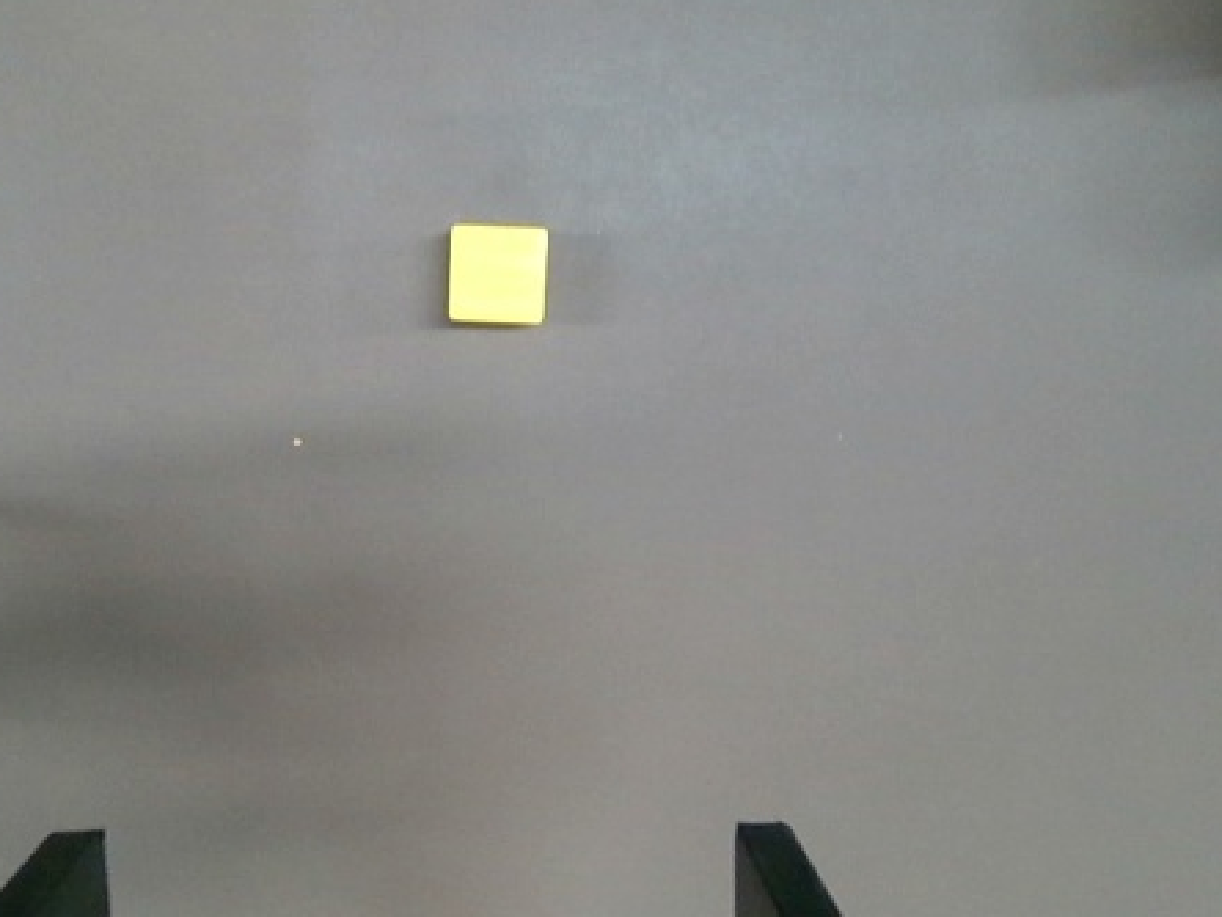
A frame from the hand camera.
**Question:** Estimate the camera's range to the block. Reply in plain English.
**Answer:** Along the camera's viewing axis, the block is 55.1 cm out.

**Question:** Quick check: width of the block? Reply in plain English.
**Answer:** The true width of the block is 5.4 cm.

